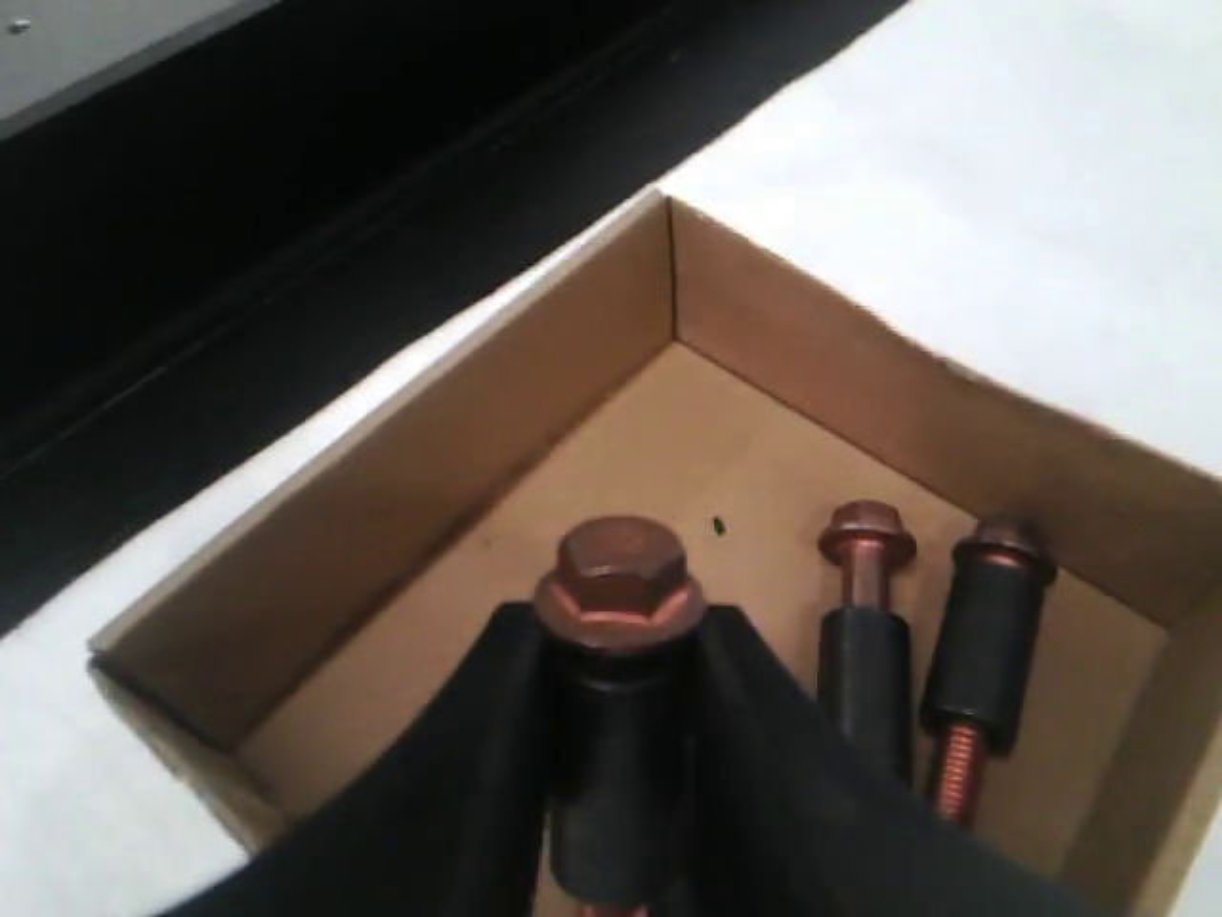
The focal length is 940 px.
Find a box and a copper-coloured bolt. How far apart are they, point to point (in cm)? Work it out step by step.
Box: at (680, 381), depth ≈ 24.6 cm
Copper-coloured bolt: at (867, 543), depth ≈ 20.1 cm
Difference across the image ≈ 5.2 cm
Depth difference = 24.6 - 20.1 = 4.5 cm
Straight-line distance = √(difference across the image² + depth difference²) = √(5.2² + 4.5²) = 6.9 cm
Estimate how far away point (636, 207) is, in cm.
21.1
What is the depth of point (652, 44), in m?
0.342
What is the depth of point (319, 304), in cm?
28.1
